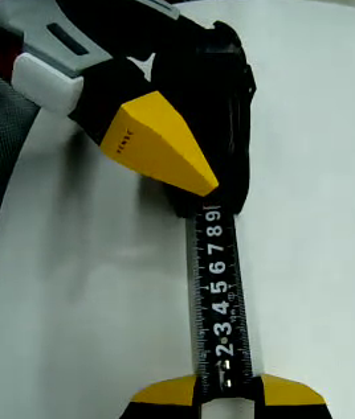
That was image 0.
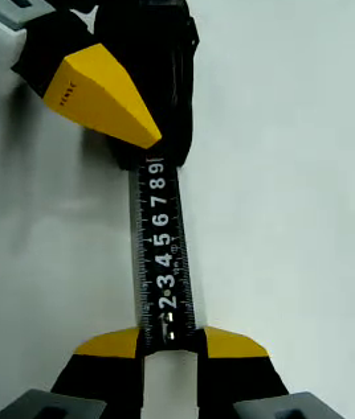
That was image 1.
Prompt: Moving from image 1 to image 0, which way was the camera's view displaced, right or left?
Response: Left.

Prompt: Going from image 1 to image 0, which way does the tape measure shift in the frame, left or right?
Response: Right.

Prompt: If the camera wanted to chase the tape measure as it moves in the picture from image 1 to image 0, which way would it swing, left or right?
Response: Right.

